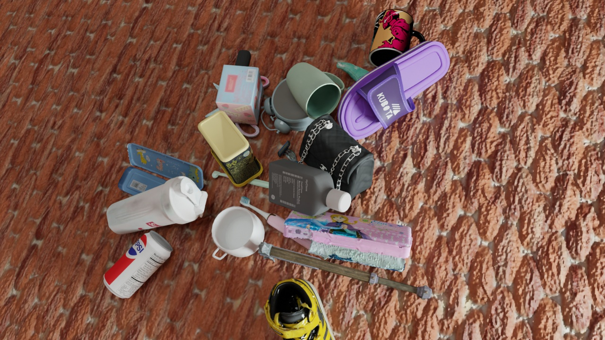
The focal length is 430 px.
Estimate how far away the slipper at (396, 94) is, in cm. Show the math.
Opposite edges: (340, 124), (448, 53)
Actual size across the line of sight ≈ 25.6 cm
Size in the image = √((448 - 340)² + (124 - 53)²) = 129 px
Distance from the camera = focal length · actual size / size in the image = 430 · 25.6 / 129 = 85.3 cm
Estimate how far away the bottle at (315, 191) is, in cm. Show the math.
Opposite edges: (268, 177), (350, 204)
Actual size across the line of sight ≈ 16.2 cm
Size in the image = √((350 - 268)² + (204 - 177)²) = 86 px
Distance from the camera = focal length · actual size / size in the image = 430 · 16.2 / 86 = 81.0 cm
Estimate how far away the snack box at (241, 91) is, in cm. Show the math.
Opposite edges: (238, 65), (238, 123)
Actual size across the line of sight ≈ 12.5 cm
Size in the image = 123 - 65 = 58 px
Distance from the camera = focal length · actual size / size in the image = 430 · 12.5 / 58 = 92.7 cm
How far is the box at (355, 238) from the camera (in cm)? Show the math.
Opposite edges: (284, 227), (411, 249)
Actual size across the line of sight ≈ 23.9 cm
Size in the image = √((411 - 284)² + (249 - 227)²) = 129 px
Distance from the camera = focal length · actual size / size in the image = 430 · 23.9 / 129 = 79.7 cm
